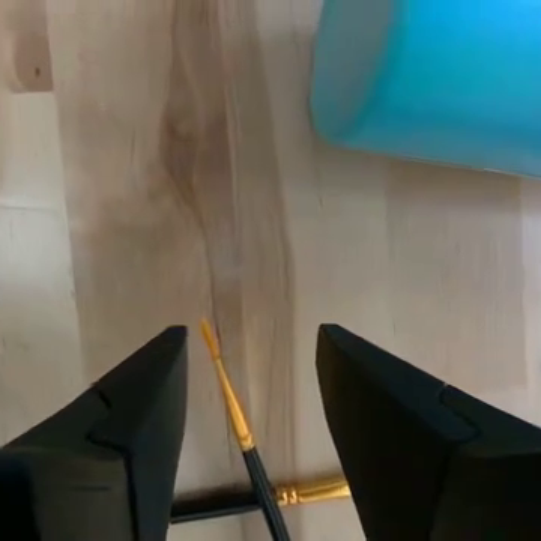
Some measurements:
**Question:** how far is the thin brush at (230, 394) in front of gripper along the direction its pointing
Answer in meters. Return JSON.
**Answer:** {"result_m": 0.017}

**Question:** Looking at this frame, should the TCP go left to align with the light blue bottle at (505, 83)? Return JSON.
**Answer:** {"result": false}

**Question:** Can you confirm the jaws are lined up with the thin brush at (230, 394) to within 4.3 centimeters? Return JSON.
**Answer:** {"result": true}

